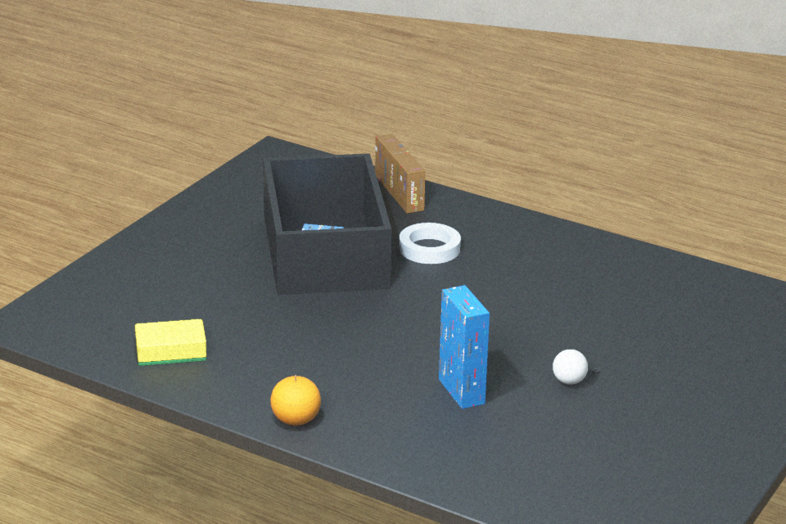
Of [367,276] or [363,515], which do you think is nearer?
[367,276]

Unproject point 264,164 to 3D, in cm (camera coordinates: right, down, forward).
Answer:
(-23.8, -17.9, 343.2)

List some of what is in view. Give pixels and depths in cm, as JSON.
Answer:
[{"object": "box", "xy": [463, 346], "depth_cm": 289.6}, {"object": "ball", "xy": [570, 367], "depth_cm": 298.4}]

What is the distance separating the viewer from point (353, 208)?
3.52m

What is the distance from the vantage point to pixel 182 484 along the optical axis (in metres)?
4.31

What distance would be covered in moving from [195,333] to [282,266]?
23.9cm

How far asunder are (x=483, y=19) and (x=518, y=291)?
11.924ft

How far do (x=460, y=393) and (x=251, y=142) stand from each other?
3.07 m

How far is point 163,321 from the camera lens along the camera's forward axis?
316.8 cm

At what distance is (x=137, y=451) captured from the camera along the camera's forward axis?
14.509ft

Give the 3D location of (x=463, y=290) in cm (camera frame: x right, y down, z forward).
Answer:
(11.2, 4.5, 294.0)

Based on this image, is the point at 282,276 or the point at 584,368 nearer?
the point at 584,368

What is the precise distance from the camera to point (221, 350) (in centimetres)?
309.1

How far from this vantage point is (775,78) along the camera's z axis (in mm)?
6424

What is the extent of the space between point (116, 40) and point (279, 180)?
10.817 ft

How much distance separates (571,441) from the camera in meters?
2.88

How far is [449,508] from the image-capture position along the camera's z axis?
272.3 cm

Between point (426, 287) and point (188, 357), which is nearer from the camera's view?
point (188, 357)
